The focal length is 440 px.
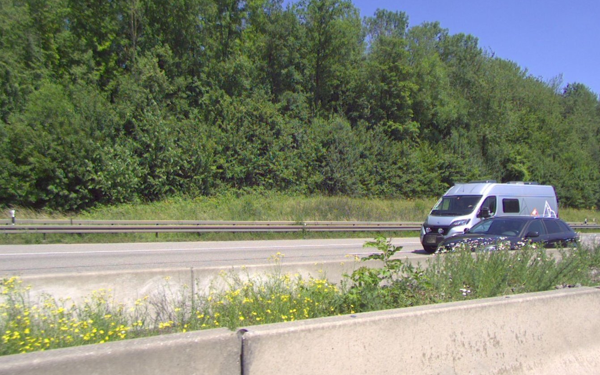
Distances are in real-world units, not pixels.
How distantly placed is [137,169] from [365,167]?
19.1 m

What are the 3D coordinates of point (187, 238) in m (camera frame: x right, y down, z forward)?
(-5.00, 2.18, 19.21)

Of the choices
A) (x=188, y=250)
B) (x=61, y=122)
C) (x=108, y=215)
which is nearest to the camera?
(x=188, y=250)

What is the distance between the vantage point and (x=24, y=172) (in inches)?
909

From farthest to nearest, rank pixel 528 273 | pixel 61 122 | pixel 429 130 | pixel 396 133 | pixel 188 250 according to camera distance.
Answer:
pixel 429 130, pixel 396 133, pixel 61 122, pixel 188 250, pixel 528 273

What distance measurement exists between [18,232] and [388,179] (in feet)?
94.5

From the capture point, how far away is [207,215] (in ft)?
76.4

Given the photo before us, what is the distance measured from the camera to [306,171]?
114 ft

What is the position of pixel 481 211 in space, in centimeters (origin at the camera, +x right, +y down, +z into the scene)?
(652, 83, 1624)

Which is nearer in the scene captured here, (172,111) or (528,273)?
(528,273)

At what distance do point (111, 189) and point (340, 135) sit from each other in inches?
695

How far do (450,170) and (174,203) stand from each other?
28632 mm

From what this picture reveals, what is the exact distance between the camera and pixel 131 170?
25482 millimetres

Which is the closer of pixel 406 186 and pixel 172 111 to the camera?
pixel 172 111

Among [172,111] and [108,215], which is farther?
[172,111]

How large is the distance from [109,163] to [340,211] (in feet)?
48.9

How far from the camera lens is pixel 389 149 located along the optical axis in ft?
132

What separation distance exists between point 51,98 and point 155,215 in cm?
875

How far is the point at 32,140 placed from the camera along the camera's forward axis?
23.6 meters

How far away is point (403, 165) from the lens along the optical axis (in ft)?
132

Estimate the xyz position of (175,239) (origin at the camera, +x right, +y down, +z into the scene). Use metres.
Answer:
(-5.28, 2.12, 18.30)

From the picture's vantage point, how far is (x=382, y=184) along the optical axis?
125 feet

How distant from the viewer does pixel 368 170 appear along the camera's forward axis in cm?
3752
